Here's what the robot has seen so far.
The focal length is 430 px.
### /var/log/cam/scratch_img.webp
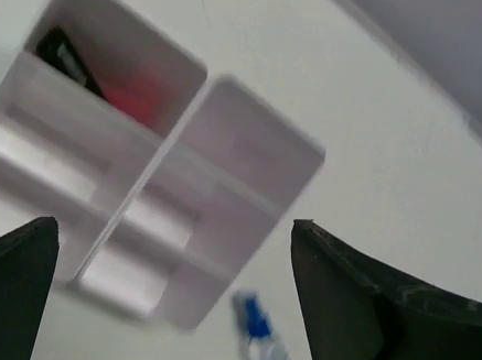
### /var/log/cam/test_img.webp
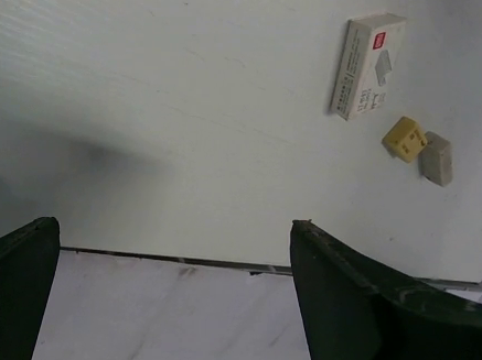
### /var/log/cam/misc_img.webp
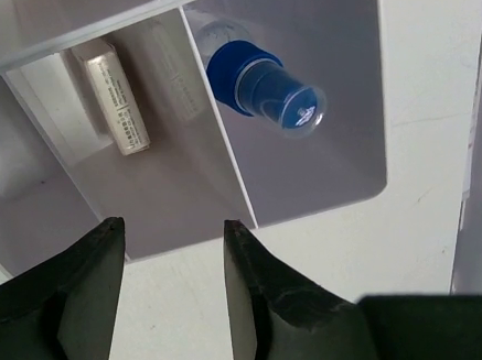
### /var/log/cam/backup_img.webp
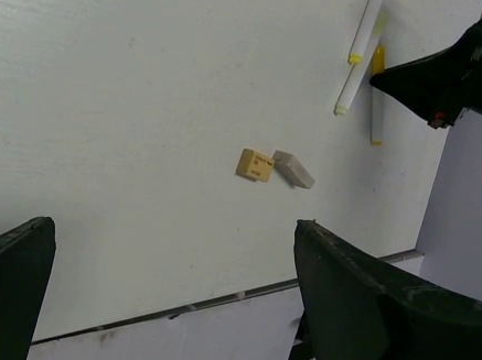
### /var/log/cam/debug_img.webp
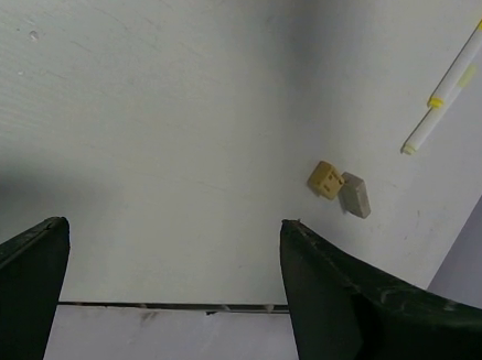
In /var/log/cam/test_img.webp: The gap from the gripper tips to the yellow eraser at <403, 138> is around 224 mm.
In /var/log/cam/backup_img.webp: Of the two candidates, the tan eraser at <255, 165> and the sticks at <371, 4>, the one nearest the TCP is the tan eraser.
